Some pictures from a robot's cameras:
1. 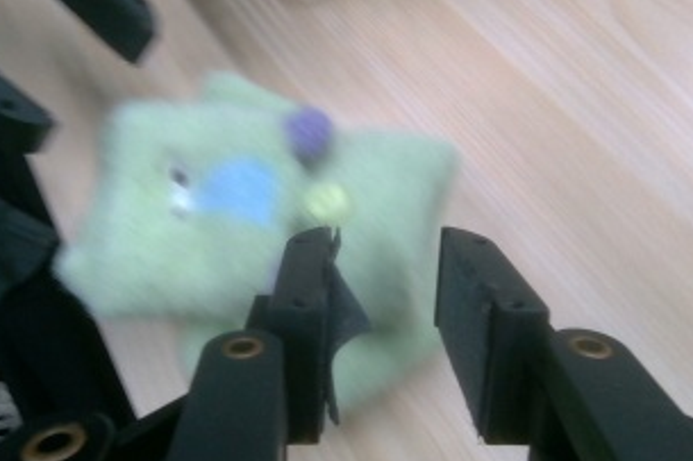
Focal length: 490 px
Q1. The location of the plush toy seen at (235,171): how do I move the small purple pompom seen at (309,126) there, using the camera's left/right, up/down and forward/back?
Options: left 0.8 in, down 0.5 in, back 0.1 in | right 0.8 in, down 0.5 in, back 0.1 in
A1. left 0.8 in, down 0.5 in, back 0.1 in

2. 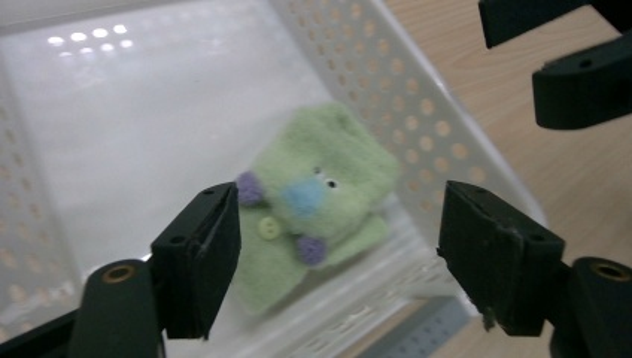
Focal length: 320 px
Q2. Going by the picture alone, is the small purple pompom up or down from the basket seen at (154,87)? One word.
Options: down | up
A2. down

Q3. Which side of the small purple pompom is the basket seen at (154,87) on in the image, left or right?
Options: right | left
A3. left

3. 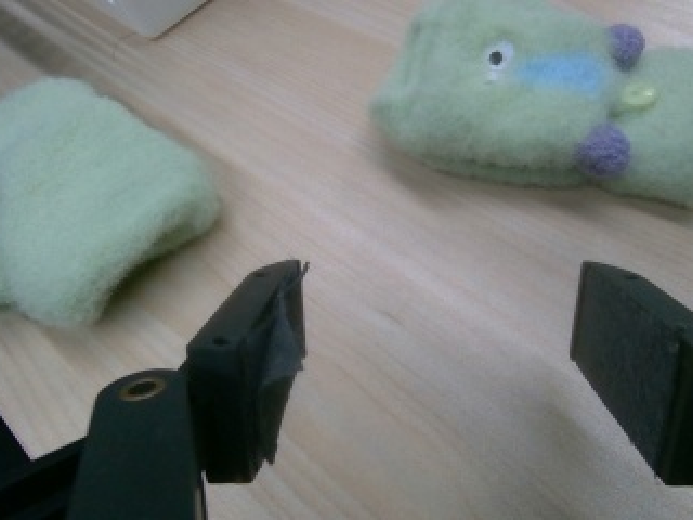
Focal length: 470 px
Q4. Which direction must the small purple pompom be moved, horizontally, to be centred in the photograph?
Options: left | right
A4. left

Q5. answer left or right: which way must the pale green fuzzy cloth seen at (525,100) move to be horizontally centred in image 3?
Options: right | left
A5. left

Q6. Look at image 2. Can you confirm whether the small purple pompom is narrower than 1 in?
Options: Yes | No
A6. Yes

